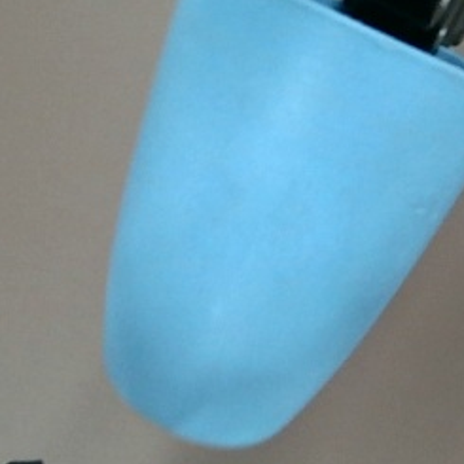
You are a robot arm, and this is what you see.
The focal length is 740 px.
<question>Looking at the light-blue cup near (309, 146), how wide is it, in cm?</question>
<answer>9.3 cm</answer>
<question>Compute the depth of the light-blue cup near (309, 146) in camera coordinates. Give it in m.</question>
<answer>0.206 m</answer>
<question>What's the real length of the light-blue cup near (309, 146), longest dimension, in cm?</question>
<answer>13.8 cm</answer>
